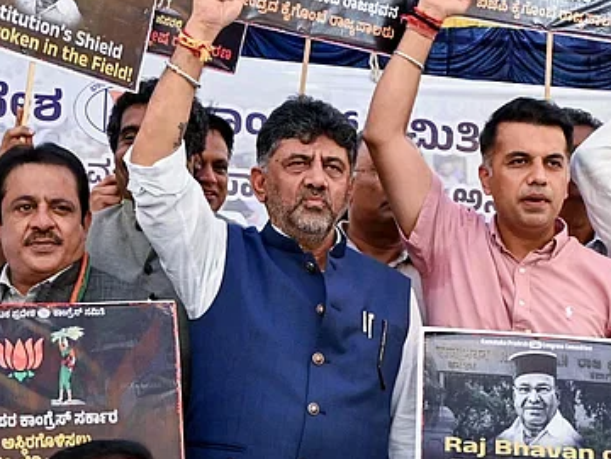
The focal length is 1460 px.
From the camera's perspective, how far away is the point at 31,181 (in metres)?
3.54

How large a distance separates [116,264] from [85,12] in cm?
75

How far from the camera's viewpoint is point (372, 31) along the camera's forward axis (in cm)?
435

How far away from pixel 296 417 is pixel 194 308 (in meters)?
0.37

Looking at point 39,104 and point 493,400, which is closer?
point 493,400

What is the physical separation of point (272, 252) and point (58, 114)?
4847 millimetres

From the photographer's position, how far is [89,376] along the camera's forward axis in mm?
3276

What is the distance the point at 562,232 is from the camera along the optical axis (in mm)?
4060

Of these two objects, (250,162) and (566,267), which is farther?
(250,162)

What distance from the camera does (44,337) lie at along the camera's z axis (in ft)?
10.7

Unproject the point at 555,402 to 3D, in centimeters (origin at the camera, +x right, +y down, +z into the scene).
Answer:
(62, 43, 368)

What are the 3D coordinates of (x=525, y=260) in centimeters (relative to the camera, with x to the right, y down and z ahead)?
(60, 9, 399)

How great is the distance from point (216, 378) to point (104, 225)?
66 cm

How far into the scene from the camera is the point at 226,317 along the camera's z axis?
364 centimetres

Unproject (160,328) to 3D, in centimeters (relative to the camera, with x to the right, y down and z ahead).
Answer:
(-33, 23, 333)

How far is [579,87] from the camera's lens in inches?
405

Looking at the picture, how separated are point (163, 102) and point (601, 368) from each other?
1285 millimetres

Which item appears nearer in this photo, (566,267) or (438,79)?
(566,267)

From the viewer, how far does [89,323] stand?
329 cm

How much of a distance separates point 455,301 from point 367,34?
0.89 metres

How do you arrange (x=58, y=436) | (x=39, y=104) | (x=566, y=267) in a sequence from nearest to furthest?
(x=58, y=436), (x=566, y=267), (x=39, y=104)

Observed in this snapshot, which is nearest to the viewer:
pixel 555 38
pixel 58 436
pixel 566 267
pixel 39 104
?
pixel 58 436

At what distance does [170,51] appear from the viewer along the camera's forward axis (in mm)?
4635
